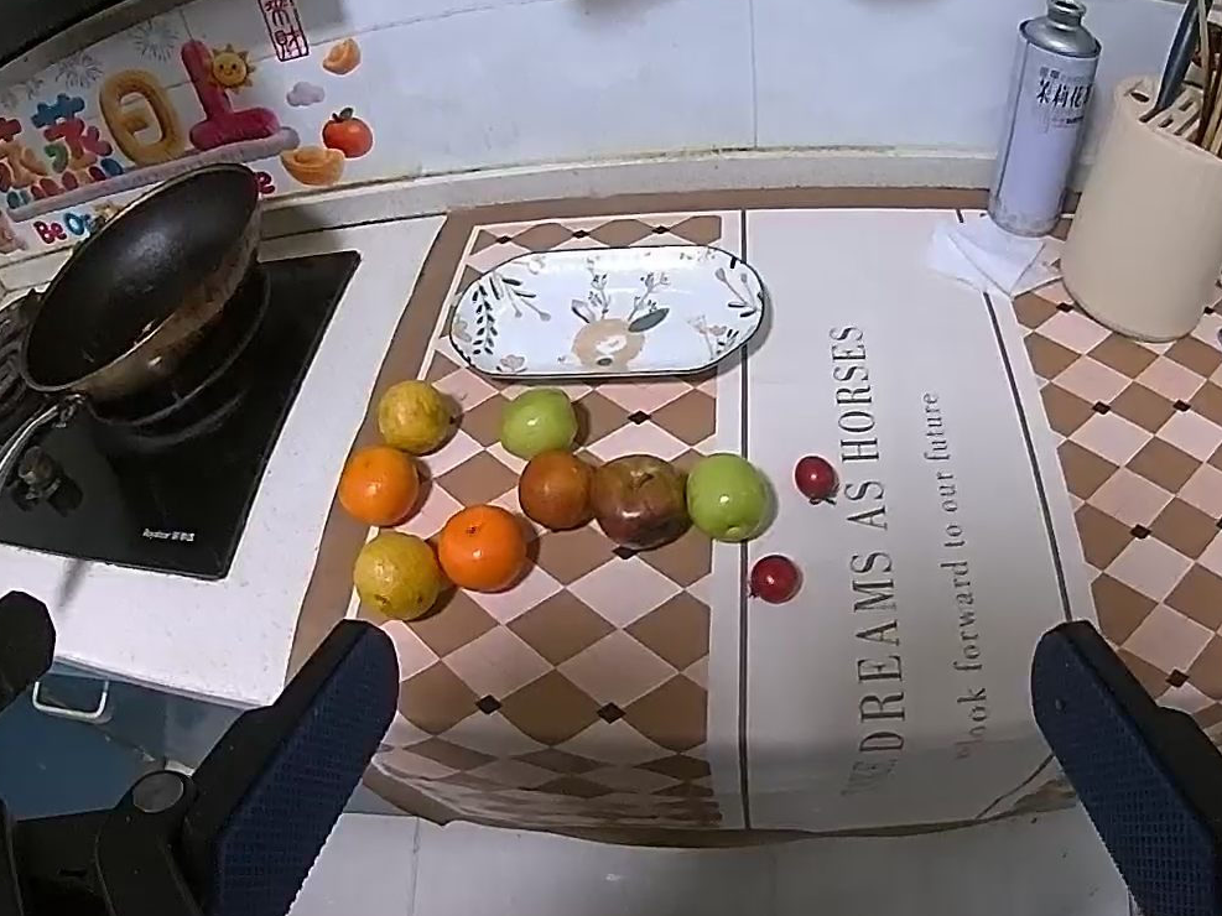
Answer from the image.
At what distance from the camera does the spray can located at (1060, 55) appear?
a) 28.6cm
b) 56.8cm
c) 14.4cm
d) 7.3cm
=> b
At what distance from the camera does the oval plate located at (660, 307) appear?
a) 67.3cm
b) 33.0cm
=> a
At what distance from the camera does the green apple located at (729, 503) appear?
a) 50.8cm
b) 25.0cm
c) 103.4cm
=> a
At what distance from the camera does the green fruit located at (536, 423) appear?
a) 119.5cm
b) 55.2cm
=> b
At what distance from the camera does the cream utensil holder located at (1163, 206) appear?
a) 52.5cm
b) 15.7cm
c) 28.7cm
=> a
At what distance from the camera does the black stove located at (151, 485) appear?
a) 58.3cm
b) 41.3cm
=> a
